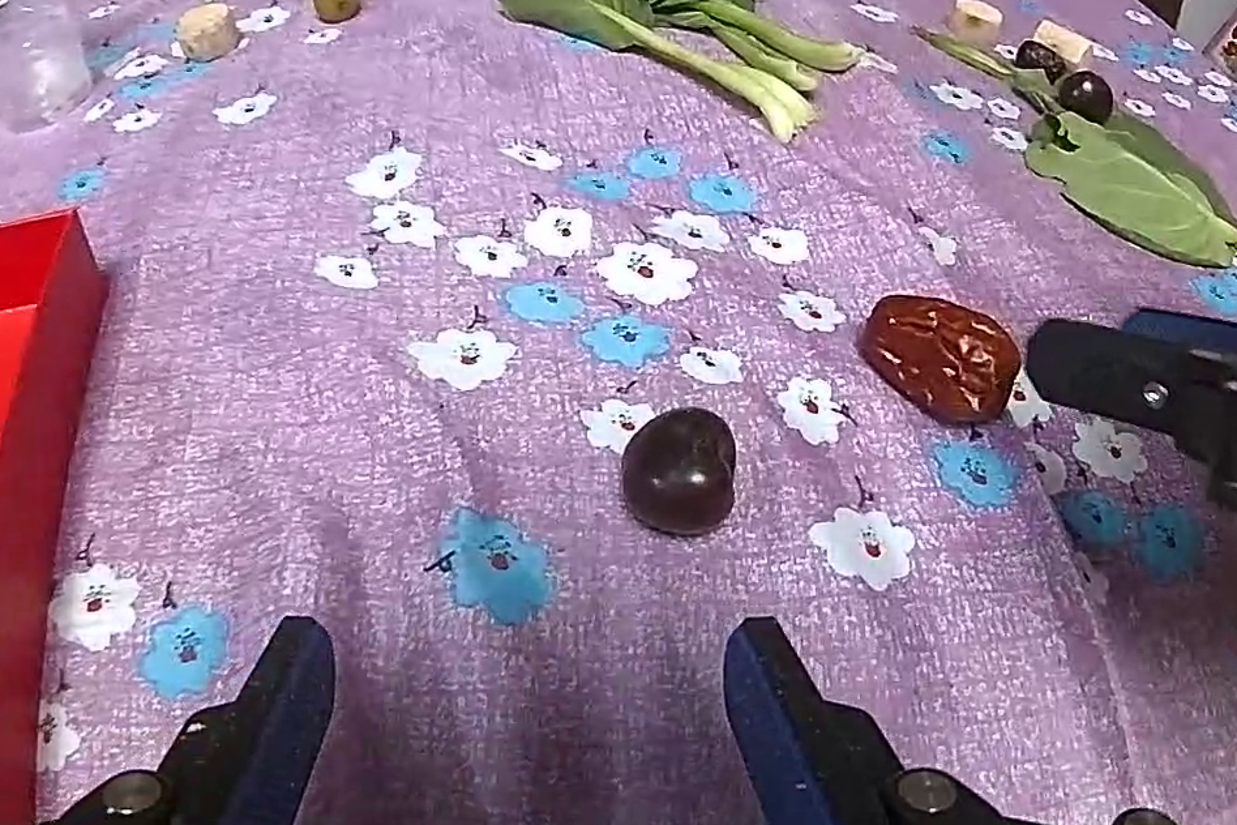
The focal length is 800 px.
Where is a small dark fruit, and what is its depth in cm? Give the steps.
Location: (681, 457)
Edge pixels: (679, 409), (679, 534)
Size in pixels = 534 - 409 = 125 px
Real size ≈ 2.7 cm
Depth = focal length × real size / size in pixels = 800 × 2.7 / 125 = 17.3 cm
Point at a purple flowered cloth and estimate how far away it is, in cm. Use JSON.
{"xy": [420, 251], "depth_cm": 24.2}
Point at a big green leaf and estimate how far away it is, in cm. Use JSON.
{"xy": [1154, 204], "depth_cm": 24.9}
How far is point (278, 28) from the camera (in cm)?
36.1
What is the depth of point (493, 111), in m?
0.291
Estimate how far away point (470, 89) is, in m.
0.303
